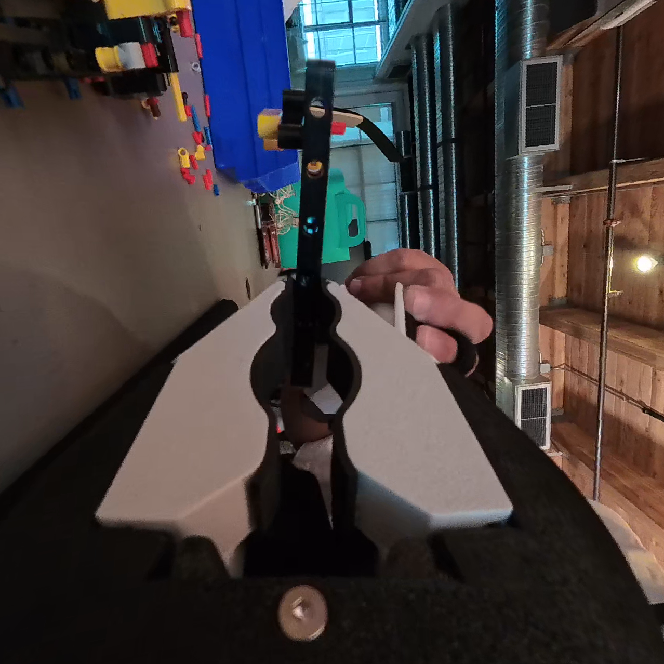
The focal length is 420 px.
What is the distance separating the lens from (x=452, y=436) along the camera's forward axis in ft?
0.260

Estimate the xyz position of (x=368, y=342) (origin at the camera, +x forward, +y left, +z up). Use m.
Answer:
(0.103, -0.008, -0.002)

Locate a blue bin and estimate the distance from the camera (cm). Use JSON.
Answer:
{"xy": [240, 39], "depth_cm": 46.2}

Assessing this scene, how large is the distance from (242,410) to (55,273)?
0.417 feet

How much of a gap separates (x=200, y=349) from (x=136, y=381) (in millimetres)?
138

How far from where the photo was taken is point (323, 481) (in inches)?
13.11

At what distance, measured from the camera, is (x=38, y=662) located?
4.5cm

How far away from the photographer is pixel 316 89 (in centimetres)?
11.3

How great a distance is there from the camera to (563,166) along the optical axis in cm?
414.3

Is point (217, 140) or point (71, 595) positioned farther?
point (217, 140)

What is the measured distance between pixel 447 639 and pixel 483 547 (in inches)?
0.64

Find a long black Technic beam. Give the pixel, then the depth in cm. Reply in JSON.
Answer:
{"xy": [313, 173], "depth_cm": 12.2}

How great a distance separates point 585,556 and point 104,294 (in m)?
0.206

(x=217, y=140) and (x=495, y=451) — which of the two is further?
(x=217, y=140)

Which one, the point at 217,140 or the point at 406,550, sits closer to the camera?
the point at 406,550

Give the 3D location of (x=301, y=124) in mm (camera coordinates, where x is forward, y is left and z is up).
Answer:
(119, 9, 60)

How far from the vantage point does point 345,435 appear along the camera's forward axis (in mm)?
78

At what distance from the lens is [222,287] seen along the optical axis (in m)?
0.472

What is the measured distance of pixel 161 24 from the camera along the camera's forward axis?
19.9 centimetres
